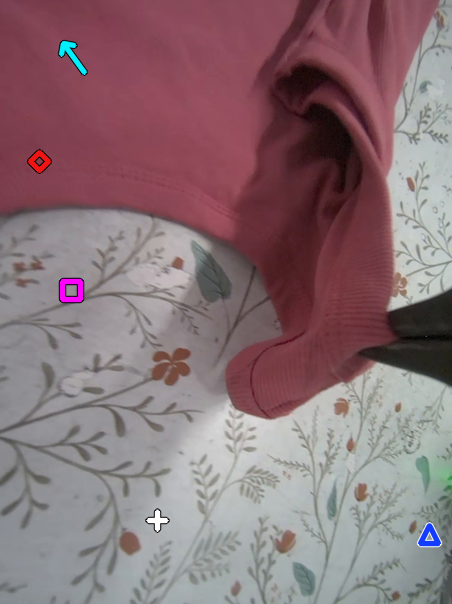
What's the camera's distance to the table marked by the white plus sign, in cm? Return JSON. {"value_cm": 10.4}
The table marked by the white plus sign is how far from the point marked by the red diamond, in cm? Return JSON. {"value_cm": 16.3}
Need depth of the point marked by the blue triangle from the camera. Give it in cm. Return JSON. {"value_cm": 16.5}
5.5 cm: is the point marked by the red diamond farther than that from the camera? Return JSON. {"value": true}
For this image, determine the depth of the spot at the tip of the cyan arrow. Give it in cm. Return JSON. {"value_cm": 12.0}
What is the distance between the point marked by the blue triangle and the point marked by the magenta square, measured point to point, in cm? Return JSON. {"value_cm": 27.3}
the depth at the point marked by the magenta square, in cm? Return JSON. {"value_cm": 11.0}
